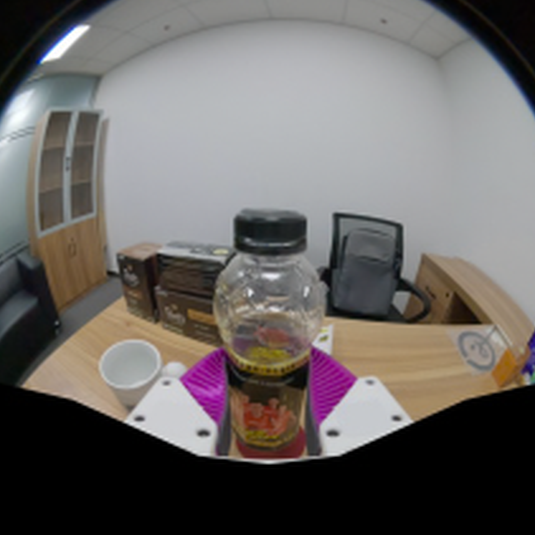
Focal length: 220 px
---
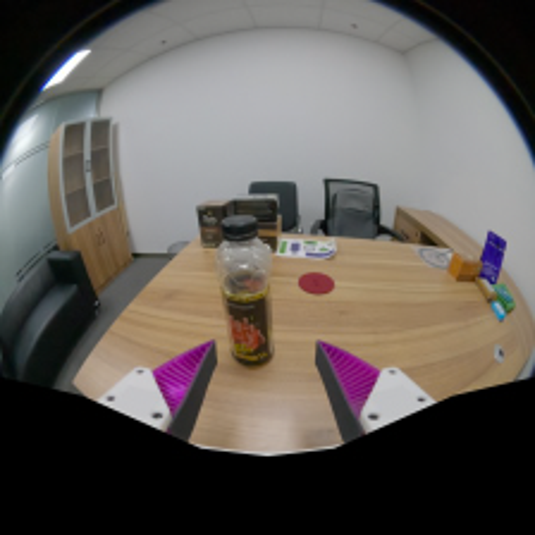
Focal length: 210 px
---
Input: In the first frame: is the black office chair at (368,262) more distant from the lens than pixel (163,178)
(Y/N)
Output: N
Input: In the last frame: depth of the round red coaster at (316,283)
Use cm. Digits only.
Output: 51
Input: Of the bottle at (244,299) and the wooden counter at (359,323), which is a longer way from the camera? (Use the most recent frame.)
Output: wooden counter
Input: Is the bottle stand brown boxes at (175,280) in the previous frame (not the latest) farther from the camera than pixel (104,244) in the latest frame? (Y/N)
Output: N
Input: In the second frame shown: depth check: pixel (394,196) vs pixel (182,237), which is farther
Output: pixel (182,237)
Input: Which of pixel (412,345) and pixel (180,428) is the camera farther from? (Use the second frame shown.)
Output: pixel (412,345)
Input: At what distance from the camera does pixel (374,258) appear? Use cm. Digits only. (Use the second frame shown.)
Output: 61
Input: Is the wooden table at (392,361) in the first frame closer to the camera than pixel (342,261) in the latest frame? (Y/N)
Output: Y
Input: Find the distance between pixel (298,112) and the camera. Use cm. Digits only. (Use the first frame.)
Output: 124
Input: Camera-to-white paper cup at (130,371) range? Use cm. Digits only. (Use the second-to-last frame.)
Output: 25
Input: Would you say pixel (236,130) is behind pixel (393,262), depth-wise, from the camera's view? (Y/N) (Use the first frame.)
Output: Y
